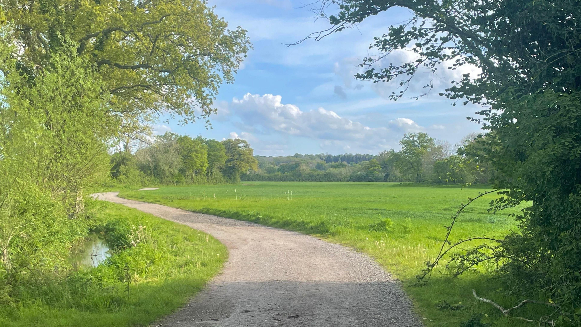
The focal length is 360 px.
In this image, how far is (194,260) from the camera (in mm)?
10742

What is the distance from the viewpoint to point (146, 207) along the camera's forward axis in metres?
31.1

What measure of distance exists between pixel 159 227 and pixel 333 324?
15.1 metres

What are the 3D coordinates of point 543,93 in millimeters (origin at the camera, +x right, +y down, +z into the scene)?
(3354, -926, 4832)

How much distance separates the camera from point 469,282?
299 inches

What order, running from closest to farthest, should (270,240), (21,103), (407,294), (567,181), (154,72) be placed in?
(567,181) < (407,294) < (21,103) < (270,240) < (154,72)

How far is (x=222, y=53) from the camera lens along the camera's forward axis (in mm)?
18922

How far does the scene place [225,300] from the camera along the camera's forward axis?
6.91 meters

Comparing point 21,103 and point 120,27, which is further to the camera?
point 120,27

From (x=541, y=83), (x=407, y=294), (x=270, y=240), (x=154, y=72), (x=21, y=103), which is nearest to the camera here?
(x=541, y=83)

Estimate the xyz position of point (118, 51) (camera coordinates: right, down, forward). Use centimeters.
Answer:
(-779, -506, 1655)

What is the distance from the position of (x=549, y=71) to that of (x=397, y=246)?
8111 millimetres

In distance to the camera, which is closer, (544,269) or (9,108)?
(544,269)

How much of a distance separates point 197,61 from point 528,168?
646 inches

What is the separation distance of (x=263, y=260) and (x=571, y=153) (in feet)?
26.6

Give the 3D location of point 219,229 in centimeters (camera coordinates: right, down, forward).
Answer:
(-358, 331, 1841)

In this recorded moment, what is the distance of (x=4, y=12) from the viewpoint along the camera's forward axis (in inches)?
546

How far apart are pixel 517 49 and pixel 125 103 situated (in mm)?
17915

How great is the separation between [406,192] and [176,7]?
164 feet

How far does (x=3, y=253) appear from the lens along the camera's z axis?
26.1 ft

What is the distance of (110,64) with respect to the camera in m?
17.3

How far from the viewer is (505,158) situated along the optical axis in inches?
221

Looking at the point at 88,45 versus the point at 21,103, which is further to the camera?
the point at 88,45
